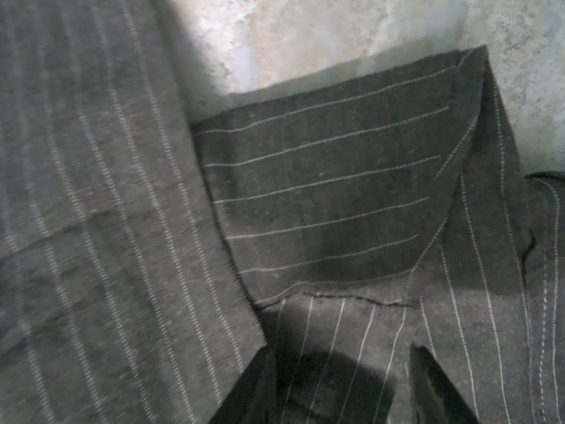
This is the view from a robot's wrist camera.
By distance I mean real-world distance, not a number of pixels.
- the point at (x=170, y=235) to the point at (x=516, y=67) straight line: 132mm
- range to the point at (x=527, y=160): 98mm
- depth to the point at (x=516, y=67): 90mm
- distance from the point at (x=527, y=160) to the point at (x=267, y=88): 98mm
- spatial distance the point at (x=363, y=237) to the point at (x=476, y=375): 70mm
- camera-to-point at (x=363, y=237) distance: 104mm
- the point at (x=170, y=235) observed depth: 124mm
